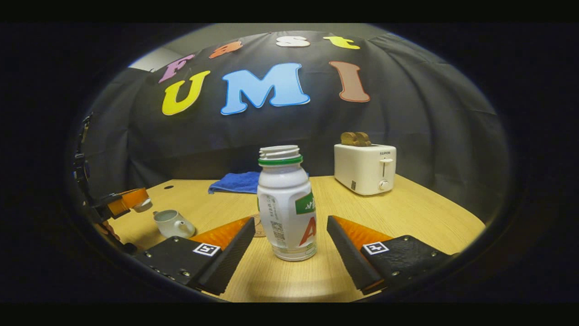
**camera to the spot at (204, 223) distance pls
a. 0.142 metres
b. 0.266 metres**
b

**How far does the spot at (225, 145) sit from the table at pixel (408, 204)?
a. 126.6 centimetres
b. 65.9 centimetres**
b

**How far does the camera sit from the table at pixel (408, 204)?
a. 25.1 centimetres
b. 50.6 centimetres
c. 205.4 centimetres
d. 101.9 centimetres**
a

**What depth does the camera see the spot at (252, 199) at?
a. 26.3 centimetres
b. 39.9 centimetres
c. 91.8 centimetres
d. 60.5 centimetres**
b

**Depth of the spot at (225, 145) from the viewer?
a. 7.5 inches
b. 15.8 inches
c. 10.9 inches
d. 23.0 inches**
d

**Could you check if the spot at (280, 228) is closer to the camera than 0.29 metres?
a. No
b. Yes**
b

